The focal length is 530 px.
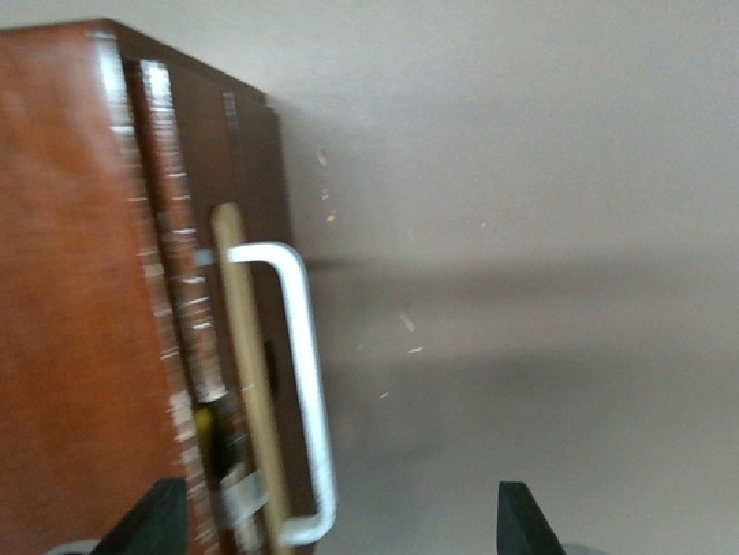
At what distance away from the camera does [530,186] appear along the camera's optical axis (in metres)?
0.390

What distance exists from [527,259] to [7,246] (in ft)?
1.072

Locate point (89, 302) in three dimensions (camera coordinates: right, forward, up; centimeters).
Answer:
(-10.9, 20.7, -1.0)

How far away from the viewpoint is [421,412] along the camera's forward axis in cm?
43.5

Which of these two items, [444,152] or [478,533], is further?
[478,533]

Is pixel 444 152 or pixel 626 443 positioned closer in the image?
pixel 444 152

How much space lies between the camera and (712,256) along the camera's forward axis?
39.2cm

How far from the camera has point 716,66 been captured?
1.195ft

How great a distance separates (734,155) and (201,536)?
41.8 centimetres

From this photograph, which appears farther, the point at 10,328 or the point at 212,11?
the point at 212,11

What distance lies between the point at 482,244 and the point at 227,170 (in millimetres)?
211

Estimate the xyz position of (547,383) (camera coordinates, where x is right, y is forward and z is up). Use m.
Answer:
(0.144, 0.423, -0.086)

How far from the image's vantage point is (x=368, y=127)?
1.277ft

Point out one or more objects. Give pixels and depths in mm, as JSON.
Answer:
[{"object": "yellow block", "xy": [204, 432], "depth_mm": 225}, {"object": "handle", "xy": [303, 382], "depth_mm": 261}]

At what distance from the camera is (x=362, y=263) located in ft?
1.351

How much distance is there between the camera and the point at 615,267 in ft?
1.308

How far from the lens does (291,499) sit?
0.291m

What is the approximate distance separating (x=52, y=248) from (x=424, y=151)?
0.260m
